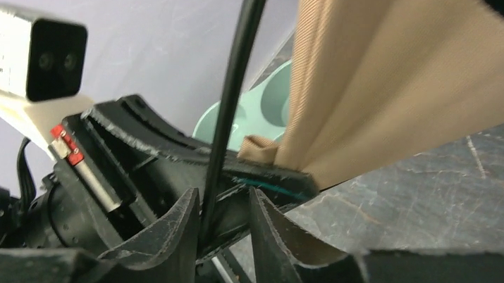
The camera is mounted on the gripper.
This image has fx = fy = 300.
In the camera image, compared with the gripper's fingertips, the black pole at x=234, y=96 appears higher.
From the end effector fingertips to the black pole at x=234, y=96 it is 0.065 metres.
